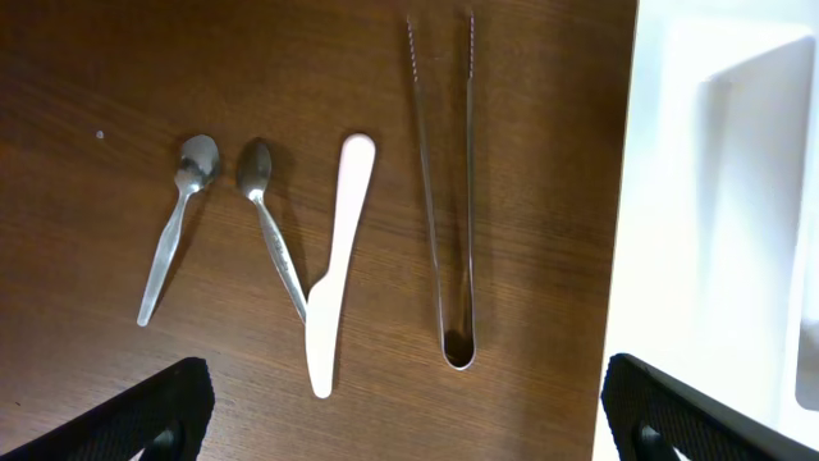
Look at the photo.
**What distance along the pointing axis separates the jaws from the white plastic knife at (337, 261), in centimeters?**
16.9cm

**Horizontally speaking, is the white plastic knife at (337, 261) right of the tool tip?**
No

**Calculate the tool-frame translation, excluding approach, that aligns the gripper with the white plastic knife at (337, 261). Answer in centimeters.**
Left: 4.8cm, then down: 6.8cm

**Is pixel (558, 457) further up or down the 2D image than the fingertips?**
Down

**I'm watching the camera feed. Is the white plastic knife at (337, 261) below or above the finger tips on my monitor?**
Above

